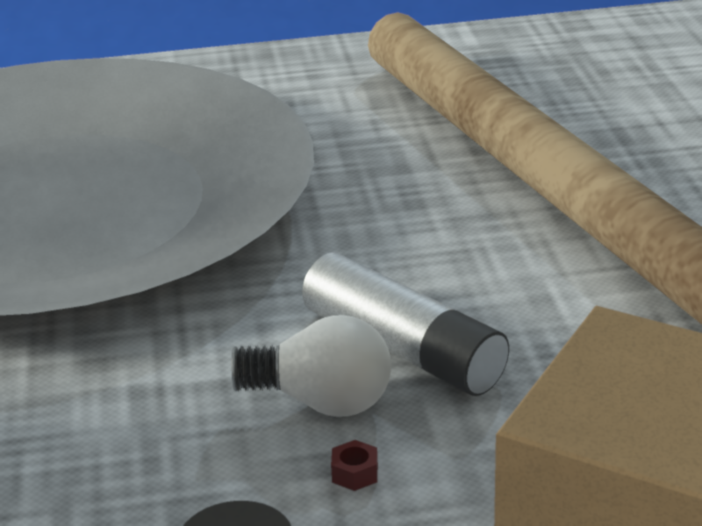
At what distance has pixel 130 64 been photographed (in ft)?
2.023

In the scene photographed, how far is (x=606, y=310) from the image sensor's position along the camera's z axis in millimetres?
355

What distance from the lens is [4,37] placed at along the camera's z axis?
9.501ft

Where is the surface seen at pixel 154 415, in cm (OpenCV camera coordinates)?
(-5.9, 4.6, 43.8)

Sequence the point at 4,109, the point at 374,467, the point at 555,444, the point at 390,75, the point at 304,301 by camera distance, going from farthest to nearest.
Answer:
the point at 390,75 > the point at 4,109 > the point at 304,301 > the point at 374,467 > the point at 555,444

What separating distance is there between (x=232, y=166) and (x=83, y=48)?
2.357m

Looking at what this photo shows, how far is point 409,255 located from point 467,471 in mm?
119

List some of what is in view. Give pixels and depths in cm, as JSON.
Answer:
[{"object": "nut", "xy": [354, 465], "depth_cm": 41.4}]

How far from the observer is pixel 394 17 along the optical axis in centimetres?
63.2

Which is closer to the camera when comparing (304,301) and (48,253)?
(304,301)

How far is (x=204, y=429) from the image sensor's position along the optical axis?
1.414ft

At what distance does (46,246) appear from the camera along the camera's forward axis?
1.698 ft

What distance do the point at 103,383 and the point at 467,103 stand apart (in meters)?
0.196

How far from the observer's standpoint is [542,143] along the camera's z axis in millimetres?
528

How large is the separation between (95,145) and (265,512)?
0.265 meters

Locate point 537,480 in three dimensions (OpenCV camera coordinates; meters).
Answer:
(0.041, 0.048, 0.317)

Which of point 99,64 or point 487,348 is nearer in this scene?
point 487,348

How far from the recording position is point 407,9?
2938 millimetres
